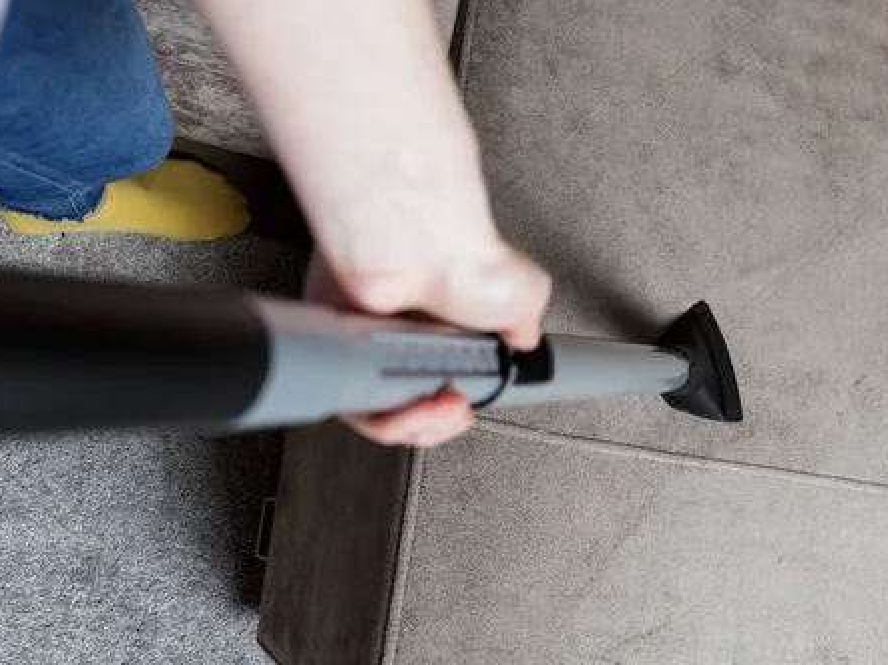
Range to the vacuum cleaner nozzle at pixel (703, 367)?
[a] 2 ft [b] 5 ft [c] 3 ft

[b]

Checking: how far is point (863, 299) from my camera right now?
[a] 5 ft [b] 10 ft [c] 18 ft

[a]

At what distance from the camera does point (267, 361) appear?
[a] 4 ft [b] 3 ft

[b]

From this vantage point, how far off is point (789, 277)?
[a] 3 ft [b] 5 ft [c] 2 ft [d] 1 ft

[b]

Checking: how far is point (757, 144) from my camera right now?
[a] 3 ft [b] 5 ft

[b]

